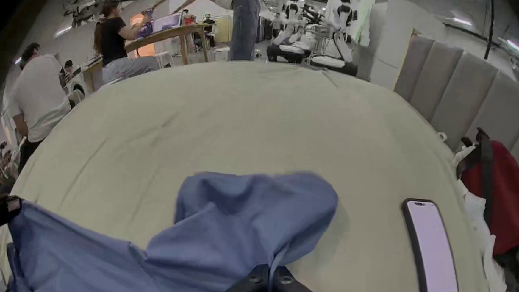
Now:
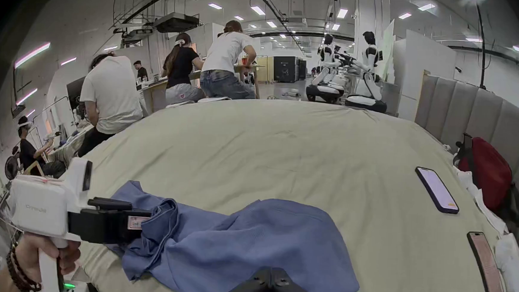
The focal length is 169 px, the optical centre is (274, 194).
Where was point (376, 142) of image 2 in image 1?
[330, 130]
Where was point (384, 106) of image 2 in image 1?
[354, 69]
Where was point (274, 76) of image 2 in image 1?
[236, 36]
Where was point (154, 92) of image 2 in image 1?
[93, 72]
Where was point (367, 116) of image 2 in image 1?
[325, 79]
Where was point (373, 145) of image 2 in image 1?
[320, 137]
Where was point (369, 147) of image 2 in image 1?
[310, 145]
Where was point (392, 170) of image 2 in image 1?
[348, 214]
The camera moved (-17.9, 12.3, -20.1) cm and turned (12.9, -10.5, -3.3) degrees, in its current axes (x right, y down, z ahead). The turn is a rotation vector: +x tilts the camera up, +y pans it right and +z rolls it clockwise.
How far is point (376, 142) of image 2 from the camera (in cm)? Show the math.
Same point in image 1: (330, 130)
Lens distortion: too large to triangulate
Estimated depth ≈ 46.7 cm
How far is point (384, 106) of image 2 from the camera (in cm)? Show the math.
Same point in image 1: (354, 69)
Lens distortion: too large to triangulate
Estimated depth ≈ 211.7 cm
